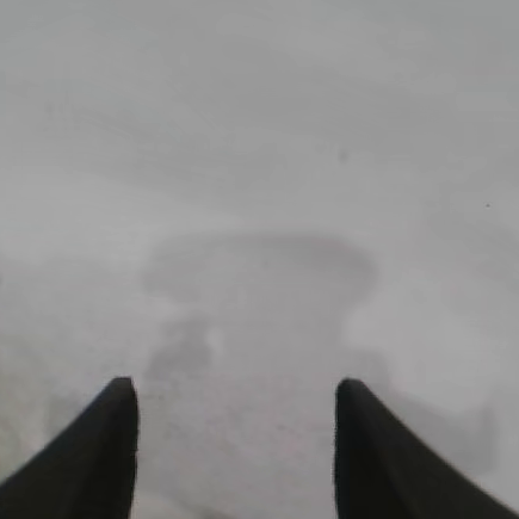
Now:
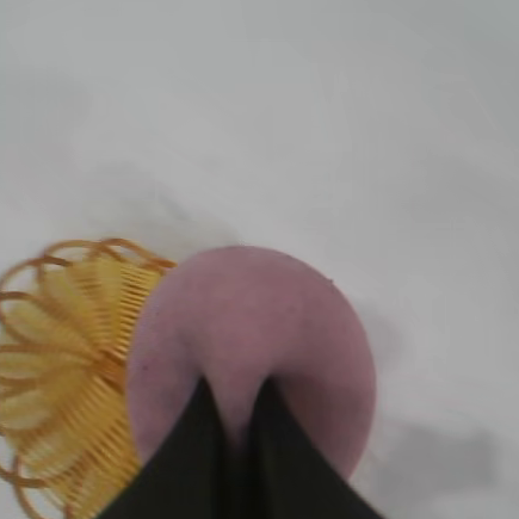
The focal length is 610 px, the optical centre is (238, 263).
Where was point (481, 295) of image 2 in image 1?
[107, 255]
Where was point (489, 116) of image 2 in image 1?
[57, 46]
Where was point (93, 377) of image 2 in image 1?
out of view
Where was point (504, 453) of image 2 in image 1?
[180, 424]
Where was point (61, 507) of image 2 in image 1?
out of view
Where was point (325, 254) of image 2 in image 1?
out of view
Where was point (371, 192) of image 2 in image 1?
out of view
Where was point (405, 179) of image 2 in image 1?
out of view
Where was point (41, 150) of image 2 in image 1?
out of view
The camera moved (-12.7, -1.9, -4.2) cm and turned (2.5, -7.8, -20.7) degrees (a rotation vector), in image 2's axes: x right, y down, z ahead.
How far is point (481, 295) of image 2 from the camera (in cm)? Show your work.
In image 1: (107, 255)
Lens distortion: small
With the camera's turn undone = (107, 255) rotated by (-2.5, 7.8, 20.7) degrees = (197, 251)
Disparity in x = 197 - 481 = -284 px
Pixels from centre = 197 - 238 = -41 px
Depth = (focal length * move right - pixels from centre * move ahead) / disparity = (610 * (-12.7) - (-41) * (-4.2)) / (-284) = (-7747 - 172.2) / (-284) = -7919.2 / (-284) = 27.9 cm
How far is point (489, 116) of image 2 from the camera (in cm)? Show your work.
In image 1: (57, 46)
Lens distortion: small
With the camera's turn undone = (57, 46) rotated by (-2.5, 7.8, 20.7) degrees = (224, 46)
Disparity in x = 224 - 489 = -265 px
Pixels from centre = 224 - 238 = -14 px
Depth = (focal length * move right - pixels from centre * move ahead) / disparity = (610 * (-12.7) - (-14) * (-4.2)) / (-265) = (-7747 - 58.8) / (-265) = -7805.8 / (-265) = 29.5 cm
